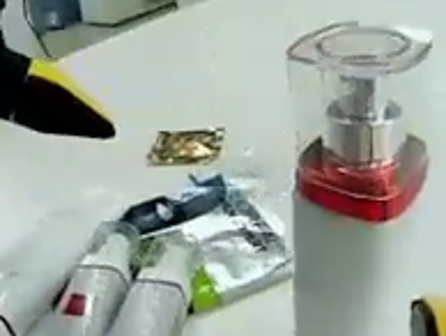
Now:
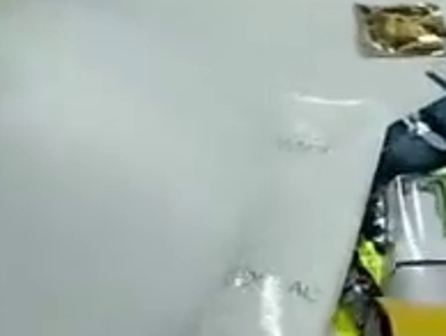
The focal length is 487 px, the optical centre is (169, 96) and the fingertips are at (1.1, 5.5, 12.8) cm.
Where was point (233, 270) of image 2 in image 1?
out of view
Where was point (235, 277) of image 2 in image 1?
out of view
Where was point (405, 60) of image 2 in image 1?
[178, 167]
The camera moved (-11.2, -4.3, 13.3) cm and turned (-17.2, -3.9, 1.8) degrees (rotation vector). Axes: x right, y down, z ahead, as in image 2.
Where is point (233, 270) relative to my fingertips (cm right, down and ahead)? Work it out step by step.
Match in image 1: out of view, so can't triangulate
Depth ≈ 17.7 cm
Right of the camera ≈ 2.5 cm
Down from the camera ≈ 6.7 cm
Offset = (right, down, depth) - fingertips = (2.5, 6.7, 17.7) - (1.1, 5.5, 12.8) = (1.4, 1.2, 4.9) cm
Would closing now pinch that exact spot? no
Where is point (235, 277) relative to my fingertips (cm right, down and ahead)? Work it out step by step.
Match in image 1: out of view, so can't triangulate
Depth ≈ 17.2 cm
Right of the camera ≈ 2.5 cm
Down from the camera ≈ 6.8 cm
Offset = (right, down, depth) - fingertips = (2.5, 6.8, 17.2) - (1.1, 5.5, 12.8) = (1.4, 1.3, 4.4) cm
Would closing now pinch that exact spot? no
